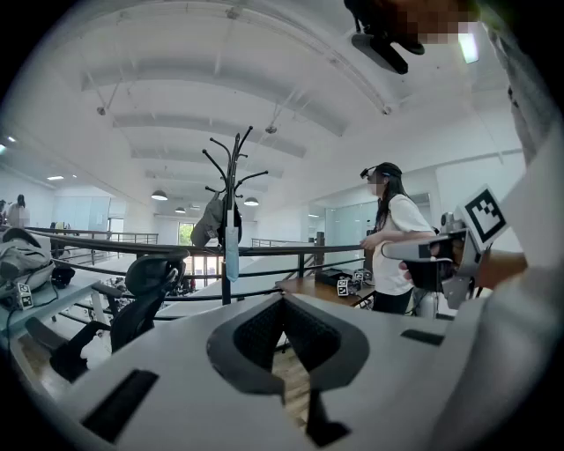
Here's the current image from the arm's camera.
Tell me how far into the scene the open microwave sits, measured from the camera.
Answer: I can't spot any open microwave.
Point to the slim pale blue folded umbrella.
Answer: 231,251
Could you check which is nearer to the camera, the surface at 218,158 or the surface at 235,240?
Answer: The surface at 235,240, it seems.
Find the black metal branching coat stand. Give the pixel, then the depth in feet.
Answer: 231,176, 2.2 feet
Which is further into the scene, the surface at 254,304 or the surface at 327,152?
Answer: It's the surface at 327,152.
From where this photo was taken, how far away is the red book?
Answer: There isn't a red book in this view.
